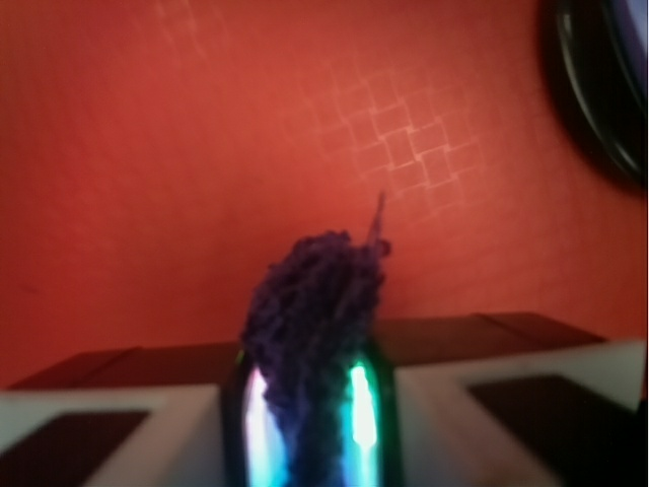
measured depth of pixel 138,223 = 10.9 cm
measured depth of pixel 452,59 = 9.0 cm
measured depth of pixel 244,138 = 10.1 cm
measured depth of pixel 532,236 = 9.7 cm
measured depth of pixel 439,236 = 10.0 cm
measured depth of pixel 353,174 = 9.9 cm
